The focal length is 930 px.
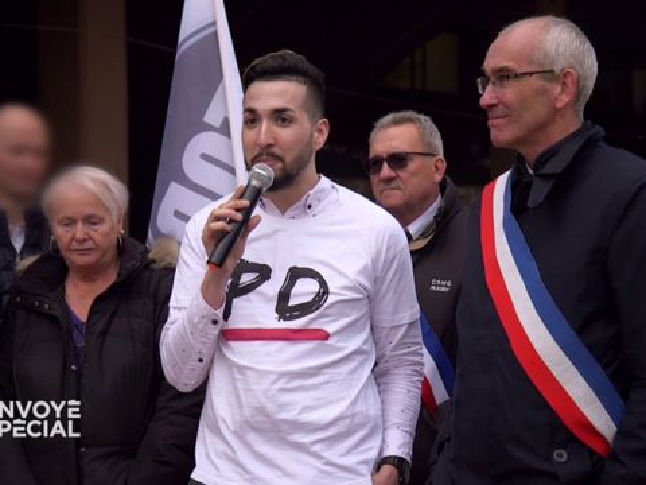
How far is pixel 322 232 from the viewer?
2.43 m

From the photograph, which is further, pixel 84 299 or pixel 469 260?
pixel 84 299

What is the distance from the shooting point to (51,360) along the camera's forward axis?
267cm

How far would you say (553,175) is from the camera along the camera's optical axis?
206 cm

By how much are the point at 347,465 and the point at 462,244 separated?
3.90 ft

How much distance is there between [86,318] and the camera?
275 centimetres

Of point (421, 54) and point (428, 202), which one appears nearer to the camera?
point (428, 202)

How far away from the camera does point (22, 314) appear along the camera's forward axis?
2.77m

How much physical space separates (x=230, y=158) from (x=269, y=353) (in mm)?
2136

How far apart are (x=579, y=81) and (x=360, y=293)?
75cm

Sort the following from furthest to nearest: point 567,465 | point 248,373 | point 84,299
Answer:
point 84,299 → point 248,373 → point 567,465

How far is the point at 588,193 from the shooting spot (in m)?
2.01

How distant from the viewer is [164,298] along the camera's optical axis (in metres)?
2.81

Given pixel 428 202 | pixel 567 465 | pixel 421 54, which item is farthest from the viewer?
pixel 421 54

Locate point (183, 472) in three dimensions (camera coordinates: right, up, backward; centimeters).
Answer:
(-40, -65, -264)

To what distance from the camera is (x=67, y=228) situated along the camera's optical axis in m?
2.77

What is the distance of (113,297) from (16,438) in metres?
0.49

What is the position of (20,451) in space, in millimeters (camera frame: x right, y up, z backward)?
(-868, -601, -2668)

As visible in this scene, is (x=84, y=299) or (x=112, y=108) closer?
(x=84, y=299)

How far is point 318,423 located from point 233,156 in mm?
2213

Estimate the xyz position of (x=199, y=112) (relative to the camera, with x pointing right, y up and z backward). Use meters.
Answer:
(-0.58, 0.61, -4.39)

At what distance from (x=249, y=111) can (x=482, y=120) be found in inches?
421

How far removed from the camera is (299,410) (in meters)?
2.28
